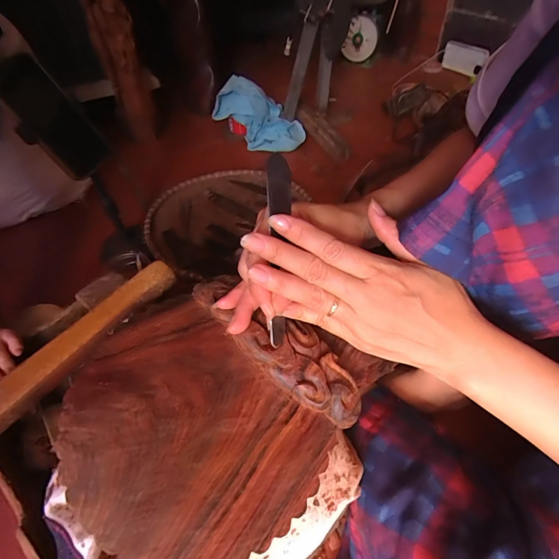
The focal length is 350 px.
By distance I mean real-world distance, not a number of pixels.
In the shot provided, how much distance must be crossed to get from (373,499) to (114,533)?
0.653 ft

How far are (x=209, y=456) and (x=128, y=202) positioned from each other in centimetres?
82.6

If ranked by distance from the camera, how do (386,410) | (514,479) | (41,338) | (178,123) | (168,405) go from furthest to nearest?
(178,123) → (41,338) → (386,410) → (514,479) → (168,405)

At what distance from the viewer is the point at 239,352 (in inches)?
10.29

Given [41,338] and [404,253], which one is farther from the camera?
[41,338]

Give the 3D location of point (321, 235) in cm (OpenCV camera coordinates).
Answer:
(2.7, -2.8, 22.6)

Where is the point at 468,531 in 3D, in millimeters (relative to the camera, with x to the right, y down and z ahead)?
(137, 183, 255)

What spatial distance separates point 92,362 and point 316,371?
0.156 meters

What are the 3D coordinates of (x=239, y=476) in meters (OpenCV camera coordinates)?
(-0.025, 0.120, 0.214)

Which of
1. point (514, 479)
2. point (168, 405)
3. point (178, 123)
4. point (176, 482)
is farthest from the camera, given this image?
point (178, 123)

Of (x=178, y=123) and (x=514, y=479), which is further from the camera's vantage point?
(x=178, y=123)

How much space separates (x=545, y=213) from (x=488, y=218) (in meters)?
0.036

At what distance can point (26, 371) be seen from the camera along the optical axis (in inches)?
14.36

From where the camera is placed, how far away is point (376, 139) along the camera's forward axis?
913 millimetres

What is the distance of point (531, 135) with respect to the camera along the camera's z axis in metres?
0.202

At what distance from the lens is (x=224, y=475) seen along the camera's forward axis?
213mm

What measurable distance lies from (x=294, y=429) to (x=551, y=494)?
19.8 cm

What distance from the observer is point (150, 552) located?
0.185m

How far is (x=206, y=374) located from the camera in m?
0.245

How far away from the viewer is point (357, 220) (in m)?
0.267

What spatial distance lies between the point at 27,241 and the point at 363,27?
1.181 metres

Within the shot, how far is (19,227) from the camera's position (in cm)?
76.2

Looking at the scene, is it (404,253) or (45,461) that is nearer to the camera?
(404,253)
